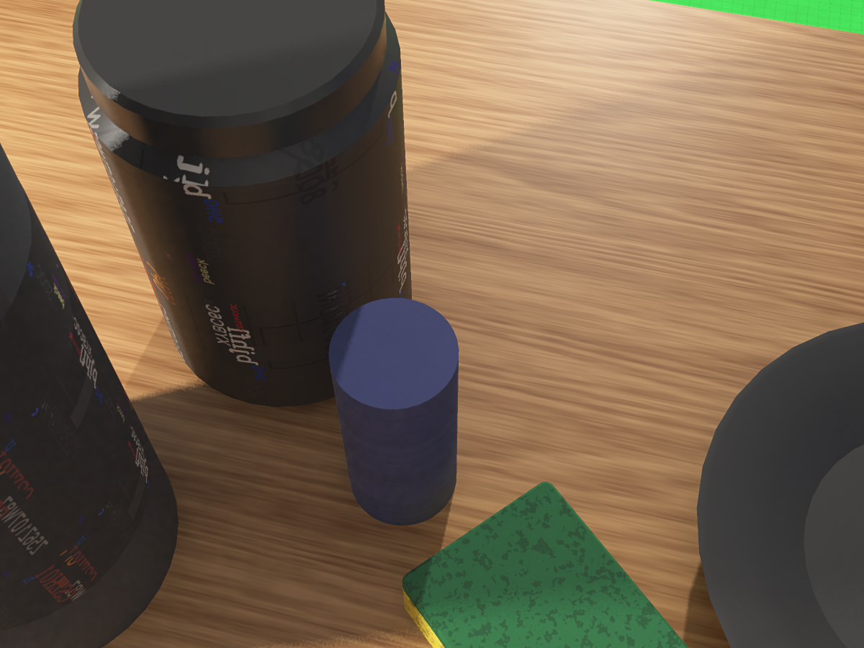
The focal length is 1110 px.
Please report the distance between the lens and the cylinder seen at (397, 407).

Approximately 0.299 metres.

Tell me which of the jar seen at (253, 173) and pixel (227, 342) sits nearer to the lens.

The closer one is the jar seen at (253, 173).

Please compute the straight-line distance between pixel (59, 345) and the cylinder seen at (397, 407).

I get 0.090 metres.

